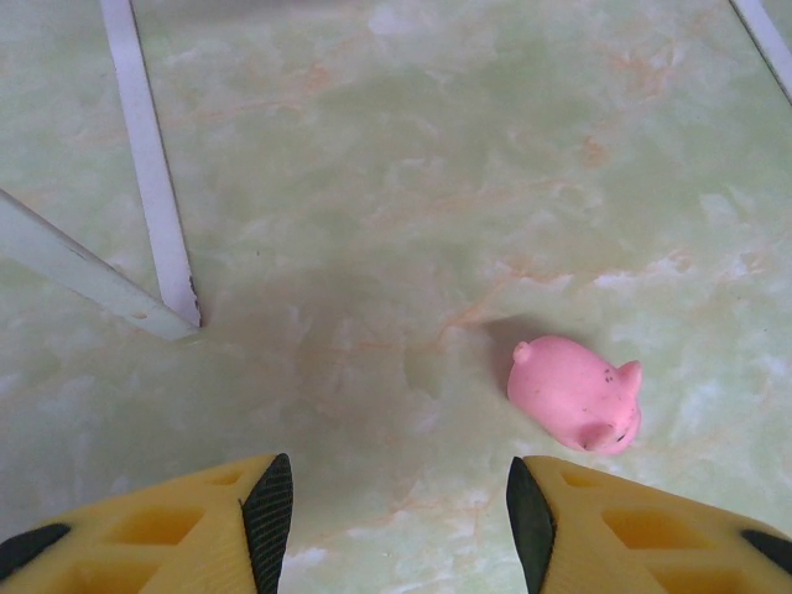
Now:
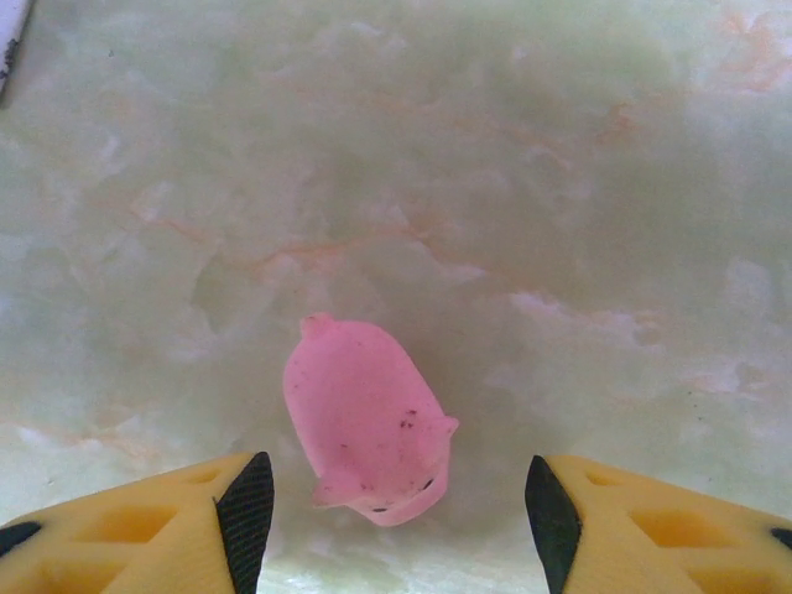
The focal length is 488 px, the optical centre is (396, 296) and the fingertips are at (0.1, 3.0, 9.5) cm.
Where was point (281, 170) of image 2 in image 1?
[415, 274]
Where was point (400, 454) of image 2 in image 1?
[617, 397]
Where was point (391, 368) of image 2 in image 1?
[580, 352]
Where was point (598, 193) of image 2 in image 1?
[606, 195]
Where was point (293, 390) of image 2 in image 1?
[536, 395]
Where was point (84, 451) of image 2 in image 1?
[398, 521]
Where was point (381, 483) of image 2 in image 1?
[618, 418]
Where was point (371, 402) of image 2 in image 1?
[583, 377]
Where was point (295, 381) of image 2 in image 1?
[534, 389]
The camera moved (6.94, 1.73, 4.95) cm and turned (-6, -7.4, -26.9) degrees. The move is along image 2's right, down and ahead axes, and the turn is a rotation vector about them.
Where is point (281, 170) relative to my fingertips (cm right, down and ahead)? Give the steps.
Match in image 1: (415, 274)
Lens distortion: small
With the camera's turn undone = (415, 274) rotated by (6, 7.4, 26.9) degrees = (497, 250)
Parallax in x = 497 − 281 = 216 px
Pixels from centre = 497 − 396 = 101 px
Depth = (focal length × move right − pixels from centre × move ahead) ÷ parallax = (488 × 6.94 − 101 × 4.95) ÷ 216 = (3386.72 − 499.95) ÷ 216 = 2886.77 ÷ 216 = 13.4 cm
Right of the camera = (x − centre x) × depth ÷ focal length = (281 − 396) × 13.4 ÷ 488 = -3.2 cm
Down from the camera = (y − centre y) × depth ÷ focal length = (170 − 296) × 13.4 ÷ 488 = -3.5 cm
Offset = (right, down, depth) − fingertips = (-3.2, -3.5, 13.4) − (0.1, 3.0, 9.5) = (-3.3, -6.5, 3.9) cm
Between the fingers? no
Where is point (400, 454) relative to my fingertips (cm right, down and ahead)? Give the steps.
Match in image 1: (617, 397)
Lens distortion: small
With the camera's turn undone = (617, 397) rotated by (6, 7.4, 26.9) degrees = (626, 457)
Parallax in x = 626 − 400 = 226 px
Pixels from centre = 626 − 396 = 230 px
Depth = (focal length × move right − pixels from centre × move ahead) ÷ parallax = (488 × 6.94 − 230 × 4.95) ÷ 226 = (3386.72 − 1138.5) ÷ 226 = 2248.22 ÷ 226 = 9.9 cm
Right of the camera = (x − centre x) × depth ÷ focal length = (400 − 396) × 9.9 ÷ 488 = 0.1 cm
Down from the camera = (y − centre y) × depth ÷ focal length = (454 − 296) × 9.9 ÷ 488 = 3.2 cm
Offset = (right, down, depth) − fingertips = (0.1, 3.2, 9.9) − (0.1, 3.0, 9.5) = (0.0, 0.2, 0.4) cm
Between the fingers? yes
